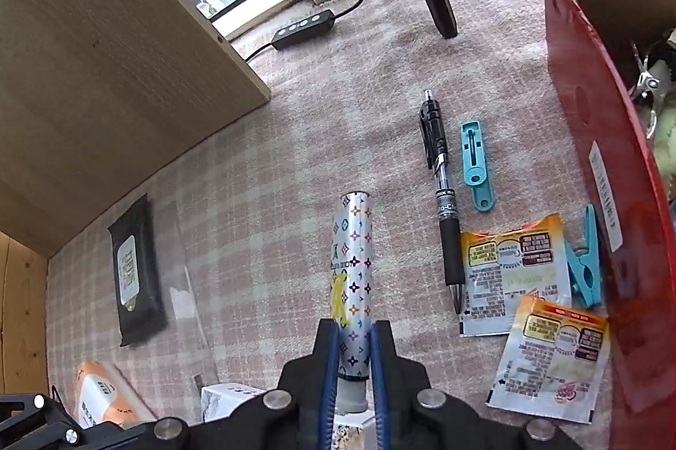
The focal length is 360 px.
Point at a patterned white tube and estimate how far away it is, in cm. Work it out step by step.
Location: (351, 272)
Endpoints: (349, 381), (352, 191)
Span in pixels = √((352 − 349)² + (381 − 191)²) = 190 px
Physical span ≈ 6.6 cm
Distance from the camera = focal length × physical span / span in pixels = 360 × 6.6 / 190 = 12.5 cm
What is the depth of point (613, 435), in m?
0.118
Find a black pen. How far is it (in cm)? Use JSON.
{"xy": [441, 191], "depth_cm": 18.3}
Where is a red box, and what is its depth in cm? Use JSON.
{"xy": [628, 220], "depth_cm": 11.3}
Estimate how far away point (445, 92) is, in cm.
20.3
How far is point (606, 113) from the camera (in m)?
0.115
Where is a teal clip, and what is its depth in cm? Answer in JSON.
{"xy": [475, 165], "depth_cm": 17.8}
